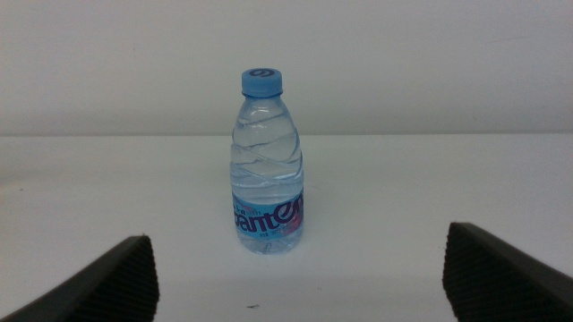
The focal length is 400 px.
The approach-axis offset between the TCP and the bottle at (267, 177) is 19.4 cm.
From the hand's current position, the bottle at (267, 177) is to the left.
